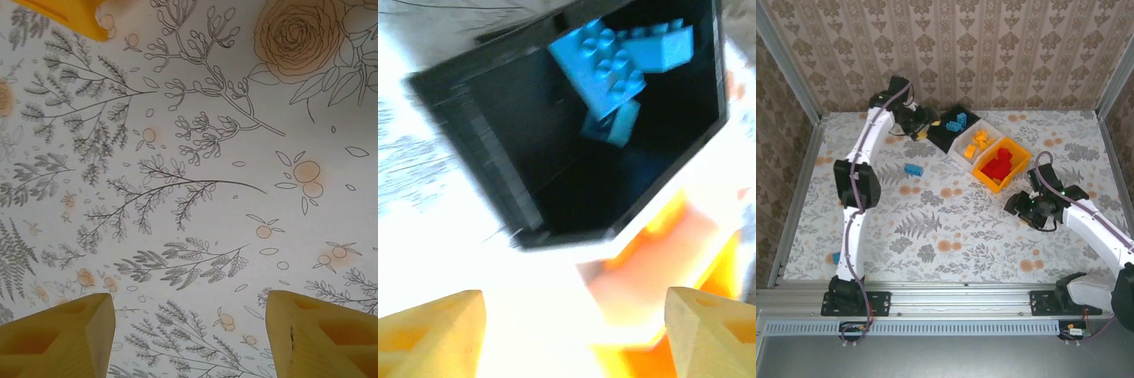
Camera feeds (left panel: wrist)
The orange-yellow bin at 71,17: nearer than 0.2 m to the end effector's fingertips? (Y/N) Y
